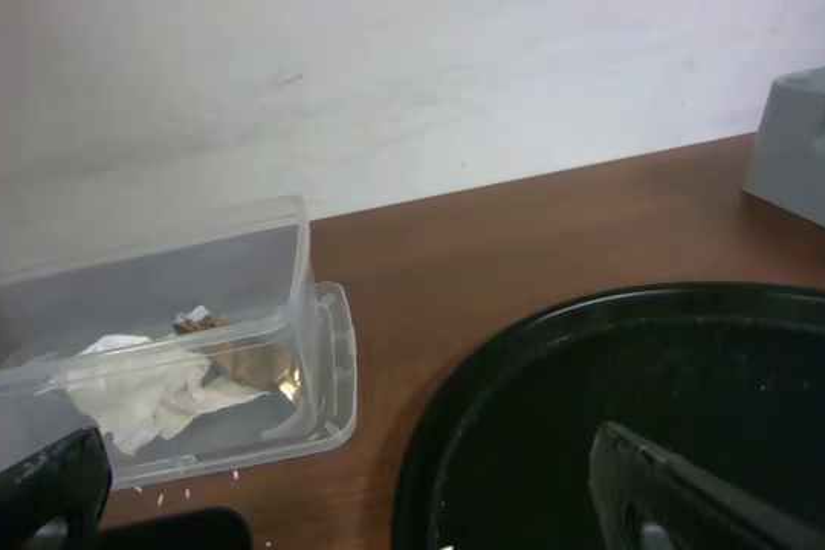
- How far are the gripper fingertips from the black tray at pixel 698,361? Measure in centimeters. No need to be exact. Tell me briefly.
- 32 centimetres, roughly.
